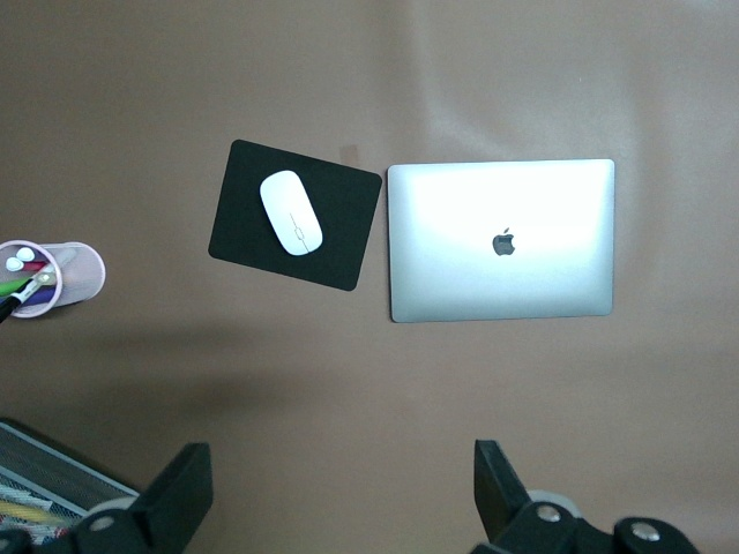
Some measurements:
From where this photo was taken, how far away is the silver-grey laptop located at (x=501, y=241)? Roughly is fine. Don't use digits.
Twenty-four inches.

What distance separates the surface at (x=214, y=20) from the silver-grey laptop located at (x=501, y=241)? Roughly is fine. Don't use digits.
Nineteen inches.

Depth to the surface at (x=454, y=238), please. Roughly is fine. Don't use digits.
Twenty-four inches.

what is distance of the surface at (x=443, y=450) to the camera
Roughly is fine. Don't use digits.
Twenty-five inches.

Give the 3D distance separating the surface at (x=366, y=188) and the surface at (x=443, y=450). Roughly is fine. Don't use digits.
Fifteen inches.

